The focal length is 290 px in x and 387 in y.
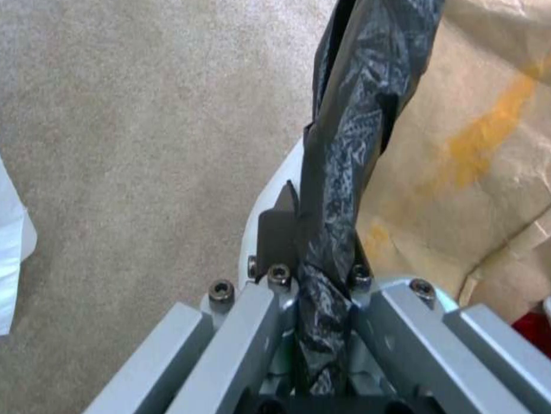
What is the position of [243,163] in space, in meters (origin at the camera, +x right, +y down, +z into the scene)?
(-0.053, -0.055, 0.481)

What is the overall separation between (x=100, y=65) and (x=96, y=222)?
0.17 metres

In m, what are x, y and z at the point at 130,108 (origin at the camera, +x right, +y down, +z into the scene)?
(-0.209, -0.106, 0.415)

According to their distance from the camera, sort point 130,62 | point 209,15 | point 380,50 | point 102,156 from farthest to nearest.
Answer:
point 209,15 → point 130,62 → point 102,156 → point 380,50

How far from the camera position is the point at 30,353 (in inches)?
12.20

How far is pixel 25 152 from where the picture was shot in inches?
13.61

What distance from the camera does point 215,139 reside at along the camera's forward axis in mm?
467

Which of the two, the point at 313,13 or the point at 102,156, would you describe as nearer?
the point at 102,156

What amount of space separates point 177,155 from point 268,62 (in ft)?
0.77

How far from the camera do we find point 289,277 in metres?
0.10

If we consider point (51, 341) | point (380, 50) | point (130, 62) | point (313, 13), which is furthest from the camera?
point (313, 13)

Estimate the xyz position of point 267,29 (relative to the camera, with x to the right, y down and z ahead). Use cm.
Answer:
(-1.6, -26.2, 56.8)

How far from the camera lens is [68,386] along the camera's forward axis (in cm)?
31.9

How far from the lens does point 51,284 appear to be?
331 millimetres

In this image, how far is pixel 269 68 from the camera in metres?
0.55

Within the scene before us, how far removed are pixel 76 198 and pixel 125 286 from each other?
10.3cm

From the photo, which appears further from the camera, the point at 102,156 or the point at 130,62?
the point at 130,62

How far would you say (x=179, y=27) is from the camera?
47.9 cm

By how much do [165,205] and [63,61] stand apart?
0.20m

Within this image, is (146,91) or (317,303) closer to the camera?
(317,303)

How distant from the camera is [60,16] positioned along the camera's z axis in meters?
0.40

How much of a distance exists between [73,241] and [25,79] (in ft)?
0.55

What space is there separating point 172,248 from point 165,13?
0.29 m
